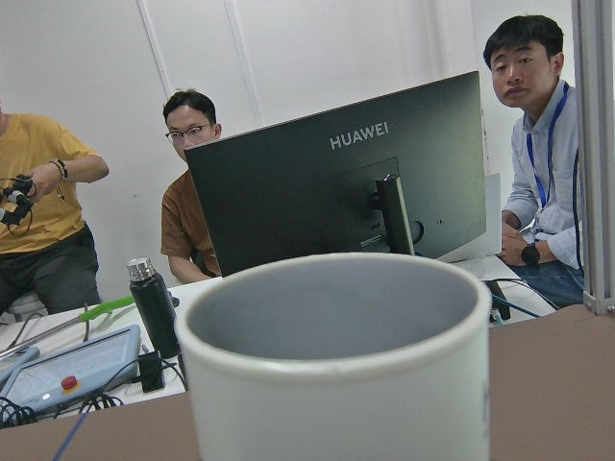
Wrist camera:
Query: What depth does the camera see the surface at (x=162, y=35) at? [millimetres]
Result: Close to 2251 millimetres.
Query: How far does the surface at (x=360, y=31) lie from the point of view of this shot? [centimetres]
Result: Around 232.5 centimetres.
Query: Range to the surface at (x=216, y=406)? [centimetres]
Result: Approximately 12.0 centimetres.
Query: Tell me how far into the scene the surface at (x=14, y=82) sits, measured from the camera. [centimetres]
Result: Close to 225.2 centimetres.
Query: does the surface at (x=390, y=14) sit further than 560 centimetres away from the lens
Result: no
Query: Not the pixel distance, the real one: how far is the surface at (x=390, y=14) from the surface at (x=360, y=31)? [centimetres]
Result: Looks like 17.5 centimetres.
